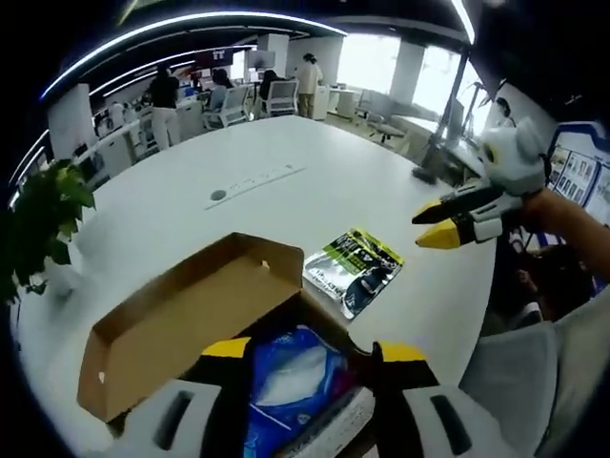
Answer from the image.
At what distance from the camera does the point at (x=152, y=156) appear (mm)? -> 582 millimetres.
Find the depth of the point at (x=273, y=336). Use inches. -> 7.4 inches.
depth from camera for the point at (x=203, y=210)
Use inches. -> 15.1 inches.
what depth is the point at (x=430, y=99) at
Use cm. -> 261.1 centimetres.
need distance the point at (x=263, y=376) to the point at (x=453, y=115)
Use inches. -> 42.8 inches.
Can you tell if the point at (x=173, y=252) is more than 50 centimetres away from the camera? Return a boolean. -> False
